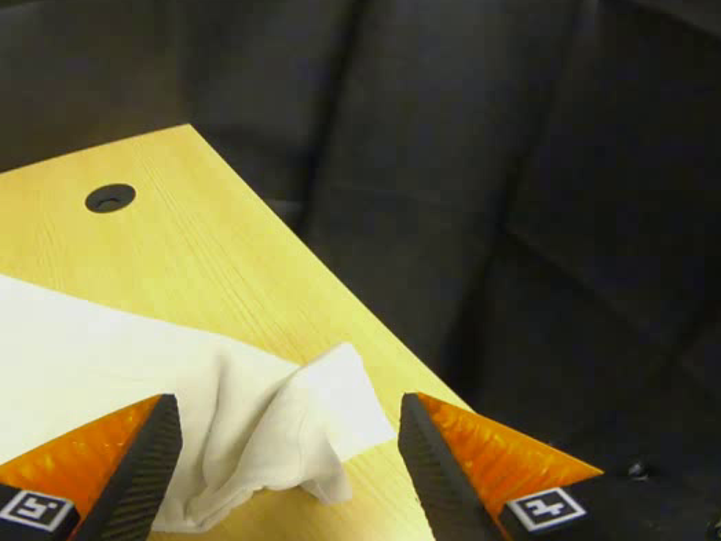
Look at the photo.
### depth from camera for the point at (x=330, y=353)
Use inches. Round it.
Close to 10 in.

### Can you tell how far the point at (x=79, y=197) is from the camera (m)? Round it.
I'd say 0.40 m.

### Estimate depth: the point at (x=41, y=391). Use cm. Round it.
Around 23 cm.

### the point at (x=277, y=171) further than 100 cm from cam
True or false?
false

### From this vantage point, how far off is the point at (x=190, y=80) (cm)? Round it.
Maybe 48 cm.

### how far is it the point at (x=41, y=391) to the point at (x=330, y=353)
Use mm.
Roughly 197 mm.

